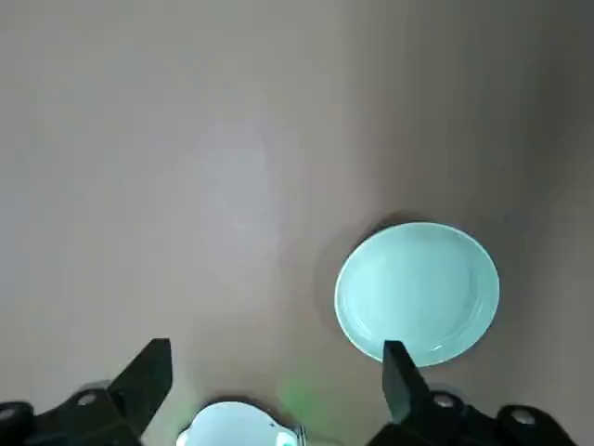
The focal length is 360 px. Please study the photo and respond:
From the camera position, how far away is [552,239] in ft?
1.390

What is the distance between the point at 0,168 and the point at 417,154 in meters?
0.515

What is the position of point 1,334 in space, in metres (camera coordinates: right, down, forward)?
(-0.442, 0.159, 0.532)

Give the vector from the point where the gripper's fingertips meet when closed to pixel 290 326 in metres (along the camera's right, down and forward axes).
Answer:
(-0.002, 0.083, 0.332)

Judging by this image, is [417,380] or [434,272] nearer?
[417,380]

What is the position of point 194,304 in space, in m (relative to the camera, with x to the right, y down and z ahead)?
(-0.142, 0.103, 0.489)

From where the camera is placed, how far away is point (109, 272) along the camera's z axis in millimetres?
485

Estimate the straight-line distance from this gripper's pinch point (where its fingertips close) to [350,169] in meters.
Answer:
0.298

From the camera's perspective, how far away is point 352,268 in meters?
0.439

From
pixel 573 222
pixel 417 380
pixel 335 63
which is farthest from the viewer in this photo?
pixel 573 222

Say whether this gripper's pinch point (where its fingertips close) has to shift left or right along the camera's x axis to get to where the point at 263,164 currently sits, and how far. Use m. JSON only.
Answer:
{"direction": "left", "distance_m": 0.034}

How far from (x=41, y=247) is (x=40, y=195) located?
74mm

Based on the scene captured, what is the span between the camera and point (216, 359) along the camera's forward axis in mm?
514

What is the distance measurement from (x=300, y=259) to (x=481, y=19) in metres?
0.327

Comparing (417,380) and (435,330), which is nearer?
(417,380)

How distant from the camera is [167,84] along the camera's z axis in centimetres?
40.7

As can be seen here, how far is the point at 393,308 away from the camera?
458 millimetres

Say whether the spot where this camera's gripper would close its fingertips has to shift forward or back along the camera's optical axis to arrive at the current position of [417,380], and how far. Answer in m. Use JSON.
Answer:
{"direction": "back", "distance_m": 0.047}

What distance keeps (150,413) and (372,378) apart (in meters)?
0.434

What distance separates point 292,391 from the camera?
52.0 cm

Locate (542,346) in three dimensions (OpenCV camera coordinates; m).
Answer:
(0.318, 0.154, 0.465)

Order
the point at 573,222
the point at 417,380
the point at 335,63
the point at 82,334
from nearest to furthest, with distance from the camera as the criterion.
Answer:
the point at 417,380 < the point at 335,63 < the point at 573,222 < the point at 82,334

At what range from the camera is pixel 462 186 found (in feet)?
1.363

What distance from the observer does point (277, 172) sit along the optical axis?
42.7cm

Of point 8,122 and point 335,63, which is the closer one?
point 335,63

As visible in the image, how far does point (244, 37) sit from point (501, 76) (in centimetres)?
27.8

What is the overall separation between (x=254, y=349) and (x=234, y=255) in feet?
0.472
